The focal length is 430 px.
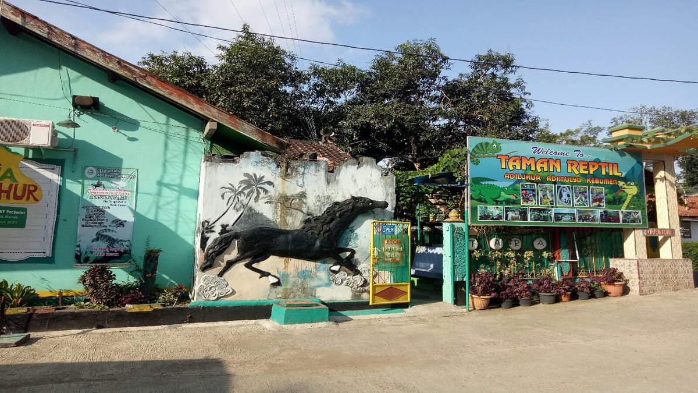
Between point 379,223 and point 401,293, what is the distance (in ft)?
5.65

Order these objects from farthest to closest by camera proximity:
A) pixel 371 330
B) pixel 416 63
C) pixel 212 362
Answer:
pixel 416 63
pixel 371 330
pixel 212 362

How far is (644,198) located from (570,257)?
2.85 m

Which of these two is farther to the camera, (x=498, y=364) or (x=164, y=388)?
(x=498, y=364)

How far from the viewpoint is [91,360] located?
19.5 ft

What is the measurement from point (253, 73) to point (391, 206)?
11.1 m

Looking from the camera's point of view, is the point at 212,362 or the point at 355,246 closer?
the point at 212,362

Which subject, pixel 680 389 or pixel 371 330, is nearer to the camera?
pixel 680 389

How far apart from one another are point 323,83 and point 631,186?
46.4ft

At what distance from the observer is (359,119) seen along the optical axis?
19.6 m

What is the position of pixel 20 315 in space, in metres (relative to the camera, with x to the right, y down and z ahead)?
(-5.50, 1.98, 7.11)

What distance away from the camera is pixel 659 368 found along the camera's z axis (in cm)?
589

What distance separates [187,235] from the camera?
30.6 feet

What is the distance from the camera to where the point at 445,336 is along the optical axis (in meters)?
7.82

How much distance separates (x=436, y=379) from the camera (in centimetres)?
541

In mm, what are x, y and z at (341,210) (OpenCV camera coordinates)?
(-161, 310, 9438)

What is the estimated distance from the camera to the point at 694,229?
2202 centimetres

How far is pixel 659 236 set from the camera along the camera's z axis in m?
12.7

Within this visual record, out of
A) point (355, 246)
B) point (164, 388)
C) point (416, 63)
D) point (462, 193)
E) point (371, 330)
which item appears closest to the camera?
point (164, 388)

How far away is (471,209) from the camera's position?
10500 mm

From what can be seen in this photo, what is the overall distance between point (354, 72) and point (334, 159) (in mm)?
9415

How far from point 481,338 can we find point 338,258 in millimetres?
3366

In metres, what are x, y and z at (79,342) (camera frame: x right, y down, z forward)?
(-4.29, 2.32, 6.79)
